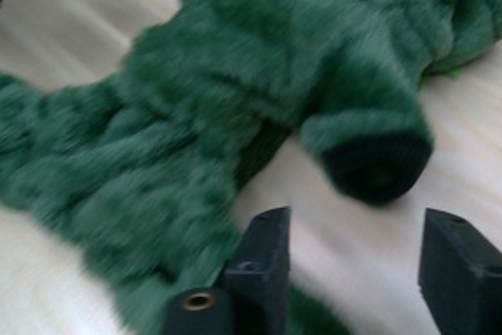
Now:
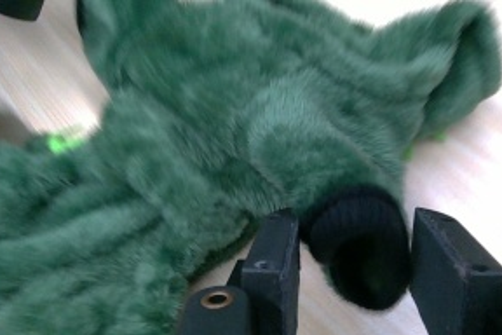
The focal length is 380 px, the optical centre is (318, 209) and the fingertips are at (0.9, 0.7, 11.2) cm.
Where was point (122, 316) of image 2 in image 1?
[186, 204]
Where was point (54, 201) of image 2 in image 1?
[109, 118]
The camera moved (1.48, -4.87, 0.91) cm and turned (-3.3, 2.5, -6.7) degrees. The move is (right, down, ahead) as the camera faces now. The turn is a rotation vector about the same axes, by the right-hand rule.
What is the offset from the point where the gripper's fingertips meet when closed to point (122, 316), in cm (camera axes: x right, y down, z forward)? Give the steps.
In image 1: (186, 204)
Lens distortion: small
Without the rotation = (186, 204) rotated by (3.3, -2.5, 6.7) degrees = (169, 165)
Parallax in y = 165 - 316 = -151 px
Pixels from centre = 165 - 209 = -44 px
Depth = (focal length * move down - pixels from centre * move ahead) / parallax = (380 * (-4.87) - (-44) * 0.91) / (-151) = (-1850.6 - (-40.04)) / (-151) = -1810.56 / (-151) = 12.0 cm
Right of the camera = (x - centre x) * depth / focal length = (122 - 318) * 12.0 / 380 = -6.2 cm
Down from the camera = (y - centre y) * depth / focal length = (316 - 209) * 12.0 / 380 = 3.4 cm
From the fingertips = (right, down, depth) - fingertips = (-6.2, 3.4, 12.0) - (0.9, 0.7, 11.2) = (-7.1, 2.7, 0.8) cm
Would the fingertips close on that exact spot? no
